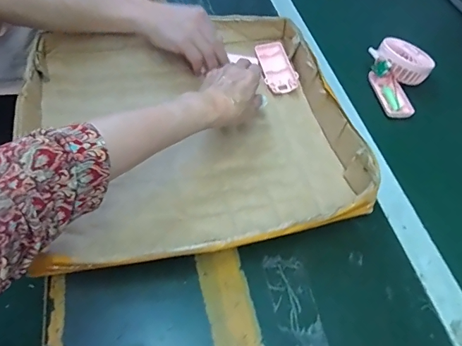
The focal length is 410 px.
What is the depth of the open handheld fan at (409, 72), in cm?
65.0
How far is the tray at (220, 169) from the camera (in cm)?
54.2
